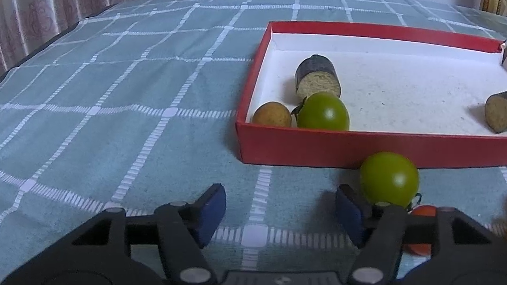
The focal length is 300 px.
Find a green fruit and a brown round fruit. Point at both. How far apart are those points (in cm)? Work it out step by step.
Green fruit: pixel (324, 112), depth ≈ 18.2 cm
Brown round fruit: pixel (271, 114), depth ≈ 19.1 cm
Gap in the image plane ≈ 3.3 cm
Depth gap = 19.1 − 18.2 = 0.9 cm
Distance = √(gap in the image plane² + depth gap²) = √(3.3² + 0.9²) = 3.4 cm
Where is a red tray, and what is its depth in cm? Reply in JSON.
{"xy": [409, 149], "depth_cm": 16.7}
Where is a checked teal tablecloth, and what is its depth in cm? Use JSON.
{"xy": [132, 91], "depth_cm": 26.3}
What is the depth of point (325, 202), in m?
0.16
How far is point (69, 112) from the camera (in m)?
0.24
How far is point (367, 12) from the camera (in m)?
0.47
